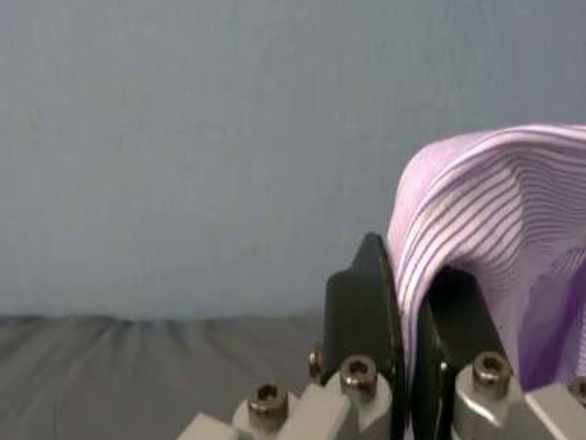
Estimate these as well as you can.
Tell me how far into the scene the point at (31,247) sits, measured from the camera.
[1] 104 centimetres
[2] 65 centimetres
[3] 166 centimetres
[4] 266 centimetres
-> 2
Based on this photo, what's the distance between the point at (416,364) and the point at (95,74)?
[1] 13 centimetres
[2] 25 centimetres
[3] 50 centimetres
[4] 100 centimetres
-> 3
Relative to the camera, is the point at (457,109) nearer than the point at (416,364)?
[1] Yes
[2] No
-> 2
Can you estimate how far the point at (31,247) is from the point at (457,109)?
[1] 56 centimetres
[2] 100 centimetres
-> 1
does the point at (95,74) sit further than 100 centimetres away from the lens
[1] Yes
[2] No
-> 2
Tell me the distance from the camera to the point at (544,59).
[1] 10 centimetres
[2] 44 centimetres
[3] 94 centimetres
[4] 21 centimetres
-> 2
What distance separates the point at (196,29) from the camera?
[1] 48 centimetres
[2] 69 centimetres
[3] 24 centimetres
[4] 34 centimetres
-> 1
